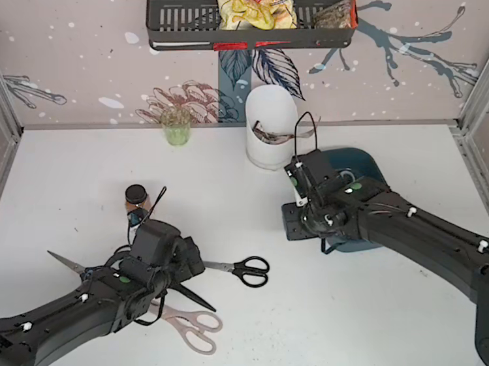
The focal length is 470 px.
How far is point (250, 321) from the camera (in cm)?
89.8
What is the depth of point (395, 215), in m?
0.596
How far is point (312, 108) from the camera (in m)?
1.234
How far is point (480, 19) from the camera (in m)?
1.078
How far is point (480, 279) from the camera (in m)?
0.488
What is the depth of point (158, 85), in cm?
119.5
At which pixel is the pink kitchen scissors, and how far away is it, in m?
(194, 327), 0.894 m
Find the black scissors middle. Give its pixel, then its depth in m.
(252, 269), 0.965 m
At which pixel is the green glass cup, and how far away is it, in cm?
(176, 136), 114.7 cm
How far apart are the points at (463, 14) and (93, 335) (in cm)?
101.4
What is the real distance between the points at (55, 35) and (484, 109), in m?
1.063
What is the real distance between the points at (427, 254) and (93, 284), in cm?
42.2
